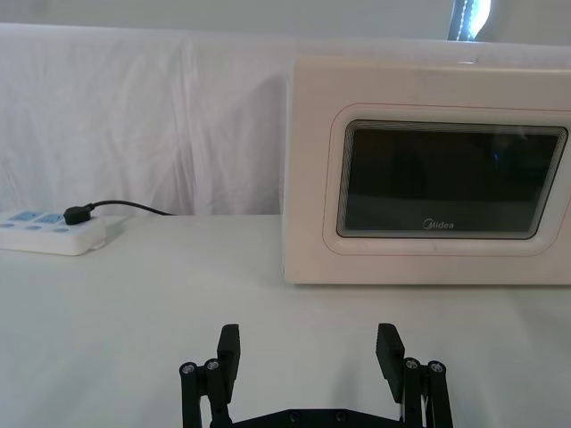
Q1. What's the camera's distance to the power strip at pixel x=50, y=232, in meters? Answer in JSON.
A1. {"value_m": 0.47}

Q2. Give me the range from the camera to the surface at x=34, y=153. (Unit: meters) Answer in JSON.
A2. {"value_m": 0.62}

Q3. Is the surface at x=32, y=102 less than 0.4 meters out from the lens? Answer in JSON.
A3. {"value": false}

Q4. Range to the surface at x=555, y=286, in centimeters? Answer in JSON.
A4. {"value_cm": 43}

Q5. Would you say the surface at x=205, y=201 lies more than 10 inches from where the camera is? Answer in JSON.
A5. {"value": true}

